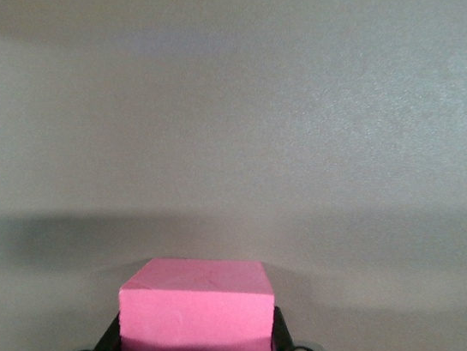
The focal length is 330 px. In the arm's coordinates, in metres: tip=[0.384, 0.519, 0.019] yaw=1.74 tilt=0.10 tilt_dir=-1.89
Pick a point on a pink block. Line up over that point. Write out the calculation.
Pink block: at (196, 317)
Spot straight below the gripper: (200, 319)
Error right in the image ≈ 0.004 m
Error up in the image ≈ 0.018 m
Image right, in the arm's axes = (cos(yaw), sin(yaw)) = (cos(1.74), sin(1.74)) = (-0.168, 0.986)
Image up, in the arm's axes = (-sin(yaw), cos(yaw)) = (-0.986, -0.168)
Move = error right × image right + error up × image up = 0.004 × (-0.168, 0.986) + 0.018 × (-0.986, -0.168) = (-0.018, 0.001) m
New position = tip + move = (0.384, 0.519) + (-0.018, 0.001) = (0.366, 0.520) m
Distance to move = √((-0.018)² + 0.001²) = 0.018 m
Lined up before moving (within 0.02 m)? 0.018 < 0.02, so yes
